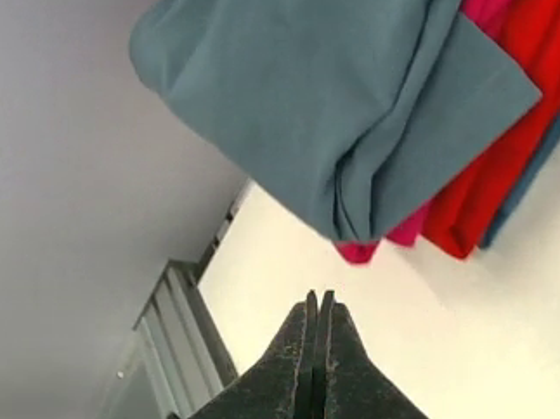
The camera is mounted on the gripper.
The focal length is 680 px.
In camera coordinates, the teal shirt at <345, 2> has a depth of 12.4 inches.
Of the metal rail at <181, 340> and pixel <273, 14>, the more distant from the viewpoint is the metal rail at <181, 340>.
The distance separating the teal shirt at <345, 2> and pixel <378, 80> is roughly 1.8 inches.
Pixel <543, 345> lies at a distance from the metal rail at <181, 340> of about 15.2 inches.
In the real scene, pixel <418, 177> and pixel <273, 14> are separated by 4.8 inches, point to point.
